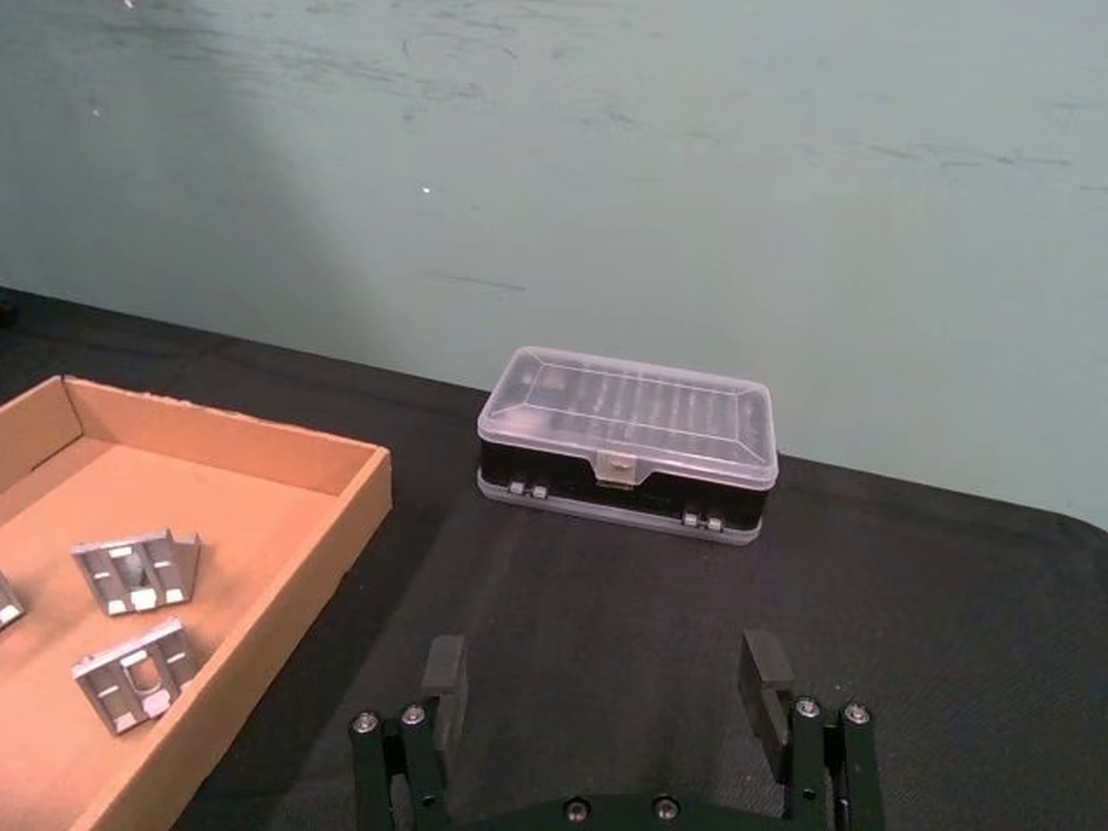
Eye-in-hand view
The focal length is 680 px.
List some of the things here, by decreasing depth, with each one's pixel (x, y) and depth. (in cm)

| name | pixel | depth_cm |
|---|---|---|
| orange open box | [281, 513] | 35.3 |
| clear plastic storage box | [686, 452] | 34.7 |
| silver metal bracket | [151, 570] | 28.5 |
| silver metal bracket | [132, 682] | 24.6 |

